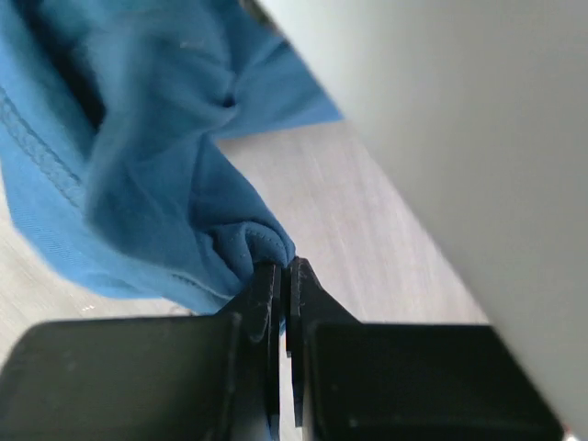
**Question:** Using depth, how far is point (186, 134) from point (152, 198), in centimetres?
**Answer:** Roughly 3.0 cm.

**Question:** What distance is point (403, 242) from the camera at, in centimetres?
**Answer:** It's roughly 29.7 cm from the lens.

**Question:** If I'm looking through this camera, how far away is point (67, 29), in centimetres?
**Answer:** 13.0 cm, roughly.

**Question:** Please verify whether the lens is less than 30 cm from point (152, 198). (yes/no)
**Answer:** Yes

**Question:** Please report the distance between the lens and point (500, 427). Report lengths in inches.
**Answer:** That's 1.1 in.

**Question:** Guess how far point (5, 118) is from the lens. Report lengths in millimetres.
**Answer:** Roughly 128 mm from the viewpoint.

